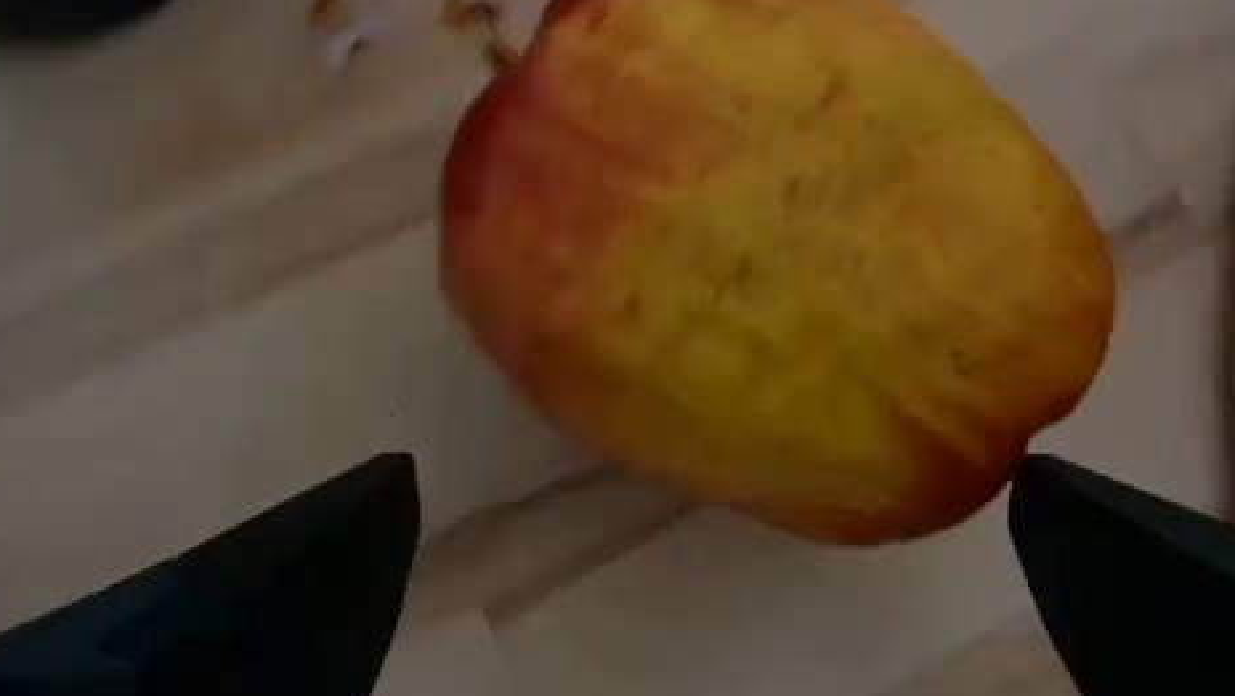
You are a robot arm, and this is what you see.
<question>How wide is the yellow-red apple near 776,240 from the gripper's point of view? Give it in centimeters.</question>
<answer>7.3</answer>
<question>How far off is the yellow-red apple near 776,240 from whoever took this picture? Give it in centimeters.</question>
<answer>9.3</answer>
